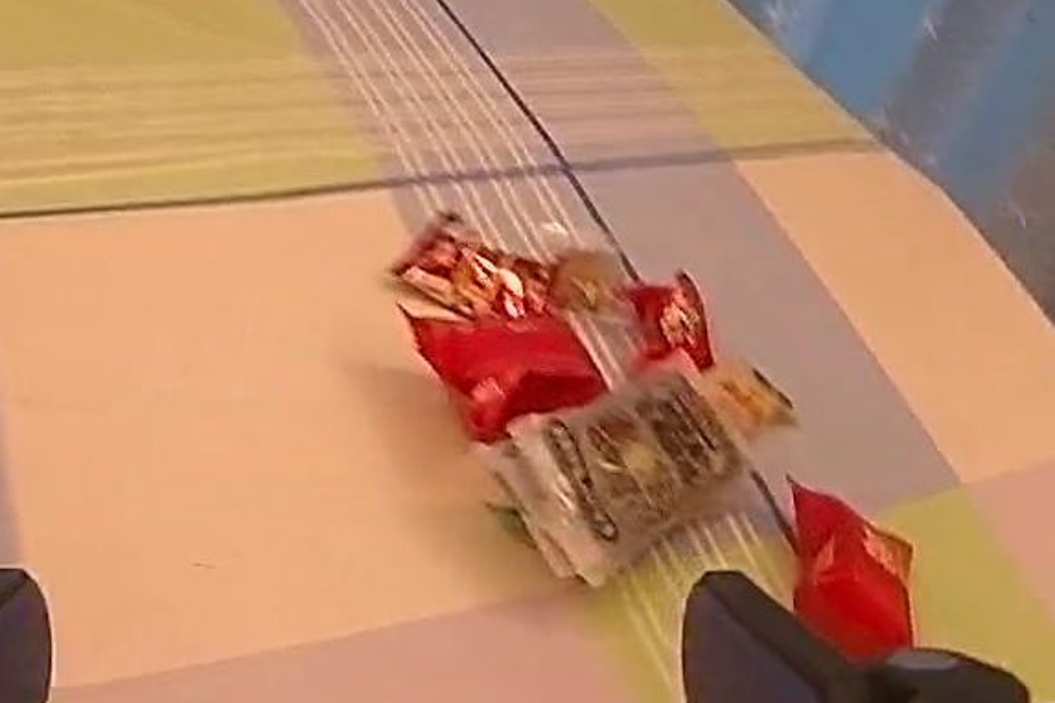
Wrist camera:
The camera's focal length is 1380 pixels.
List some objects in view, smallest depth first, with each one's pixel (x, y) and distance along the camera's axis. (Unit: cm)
- red wrapped candy: [853, 576]; 34.3 cm
- red wrapped candy: [501, 372]; 38.0 cm
- red wrapped candy: [671, 317]; 43.1 cm

